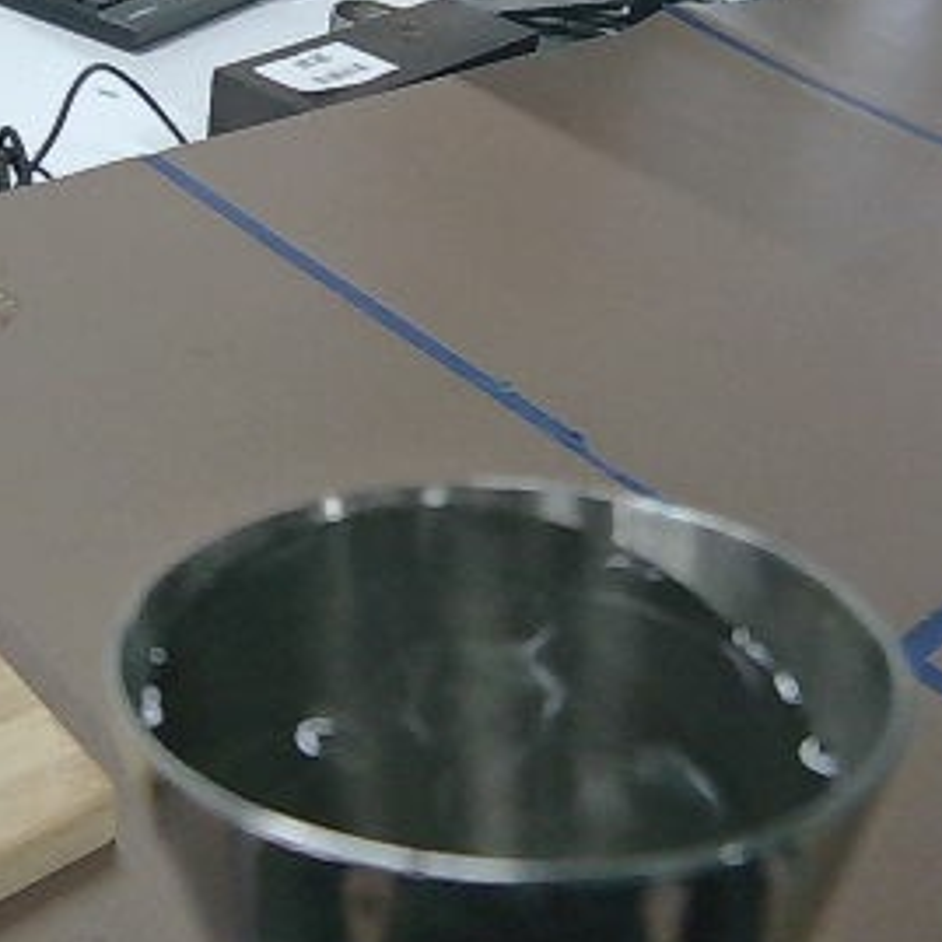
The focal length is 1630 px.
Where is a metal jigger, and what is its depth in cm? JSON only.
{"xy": [516, 765], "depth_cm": 12.7}
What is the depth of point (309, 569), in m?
0.13
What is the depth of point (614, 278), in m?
0.70
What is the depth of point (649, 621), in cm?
12.5
